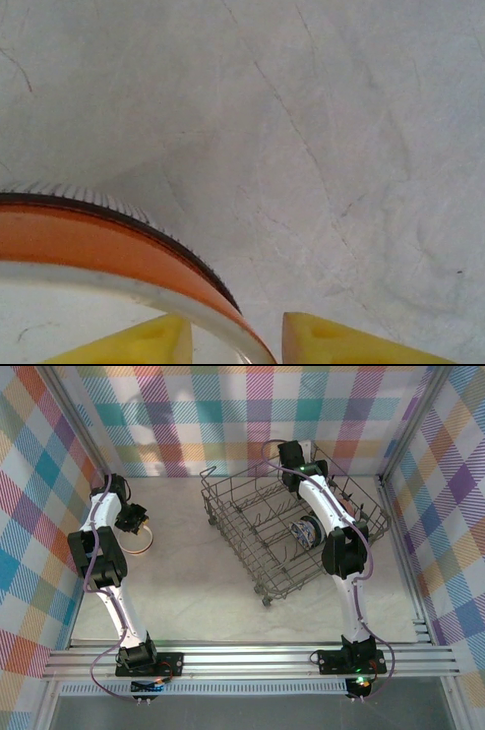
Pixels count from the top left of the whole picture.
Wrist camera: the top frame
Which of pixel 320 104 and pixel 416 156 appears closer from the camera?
pixel 320 104

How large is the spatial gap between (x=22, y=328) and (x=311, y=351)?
3.34 inches

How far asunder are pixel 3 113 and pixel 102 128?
29 mm

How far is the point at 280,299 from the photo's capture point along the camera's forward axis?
17.6 centimetres

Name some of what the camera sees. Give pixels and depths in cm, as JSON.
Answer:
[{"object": "orange bowl", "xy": [66, 237], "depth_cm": 5.4}, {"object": "bench", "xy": [351, 89], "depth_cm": 15.2}]

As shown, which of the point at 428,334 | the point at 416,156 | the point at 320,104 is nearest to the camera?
the point at 320,104

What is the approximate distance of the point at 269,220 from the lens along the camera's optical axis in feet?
0.53

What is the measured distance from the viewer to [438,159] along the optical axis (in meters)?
0.17

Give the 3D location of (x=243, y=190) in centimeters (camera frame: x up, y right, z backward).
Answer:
(-0.3, 0.0, -15.3)

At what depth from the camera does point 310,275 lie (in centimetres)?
17.6

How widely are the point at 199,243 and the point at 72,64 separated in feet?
0.26

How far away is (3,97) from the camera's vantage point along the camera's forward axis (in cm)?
12.0

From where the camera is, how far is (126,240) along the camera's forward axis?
6.1cm

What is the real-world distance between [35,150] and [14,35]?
0.115 feet

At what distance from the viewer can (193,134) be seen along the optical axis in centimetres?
14.0

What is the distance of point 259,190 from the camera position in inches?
6.10

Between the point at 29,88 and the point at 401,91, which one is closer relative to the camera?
the point at 29,88

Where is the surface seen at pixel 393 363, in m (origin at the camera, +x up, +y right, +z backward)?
(-0.031, 0.026, -0.068)
